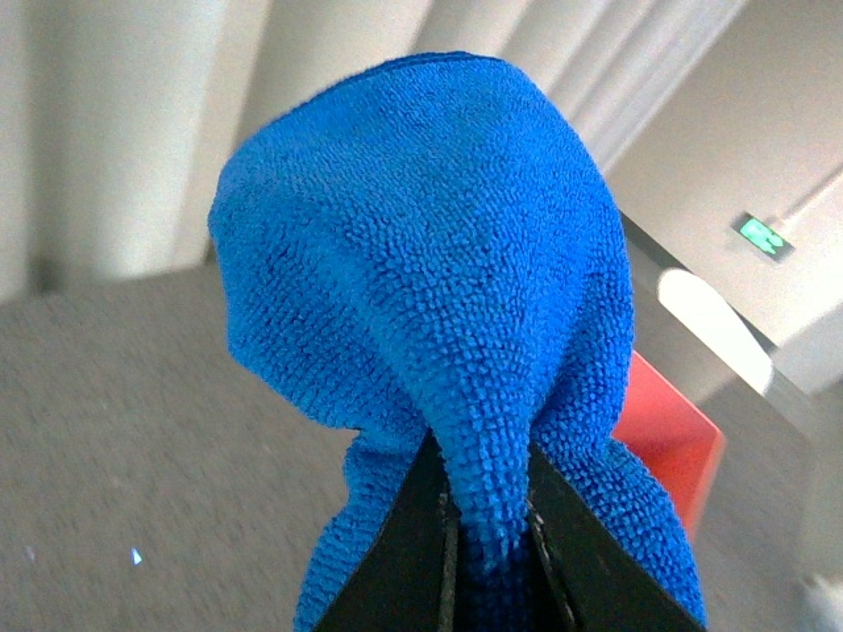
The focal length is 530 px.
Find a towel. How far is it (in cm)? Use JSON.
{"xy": [422, 263], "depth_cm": 9.3}
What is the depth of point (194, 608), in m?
0.317
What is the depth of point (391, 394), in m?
0.097
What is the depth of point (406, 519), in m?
0.068
